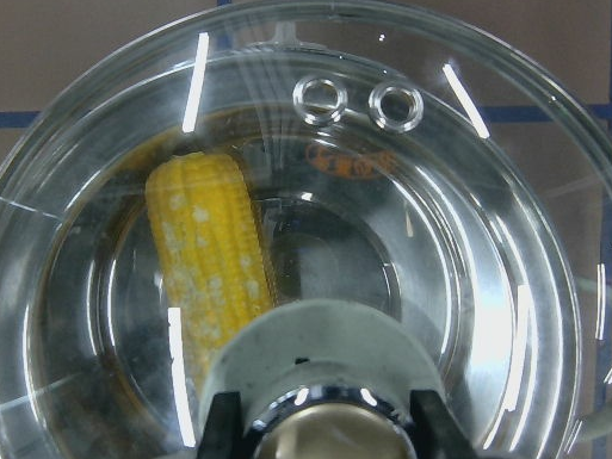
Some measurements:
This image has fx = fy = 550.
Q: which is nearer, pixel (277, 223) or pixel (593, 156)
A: Pixel (593, 156).
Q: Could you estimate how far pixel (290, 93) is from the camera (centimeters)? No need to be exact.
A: 23 cm.
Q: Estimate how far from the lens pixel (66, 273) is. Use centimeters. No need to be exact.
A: 23 cm.
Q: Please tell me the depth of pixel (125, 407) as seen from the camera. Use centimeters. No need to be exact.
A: 25 cm.
